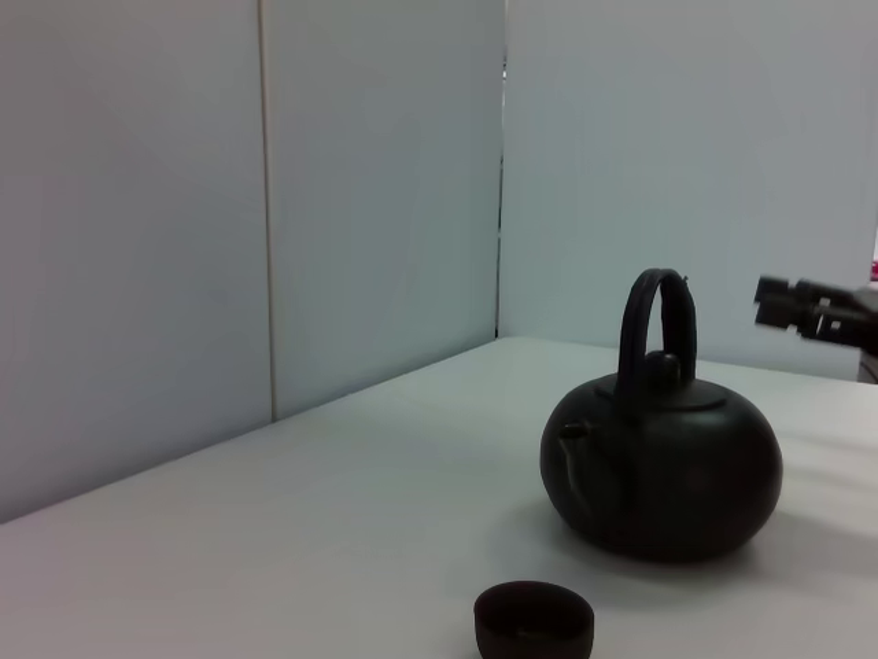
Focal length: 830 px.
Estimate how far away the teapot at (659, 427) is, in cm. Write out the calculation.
Actual size: about 11.6 cm
Opposite edges: (549, 492), (727, 389)
Apparent size = sqrt((727 - 549)^2 + (492 - 389)^2) = 206 px
Depth = focal length * actual size / apparent size = 830 * 11.6 / 206 = 46.7 cm
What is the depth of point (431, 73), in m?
0.854
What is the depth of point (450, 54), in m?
0.880
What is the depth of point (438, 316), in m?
0.922
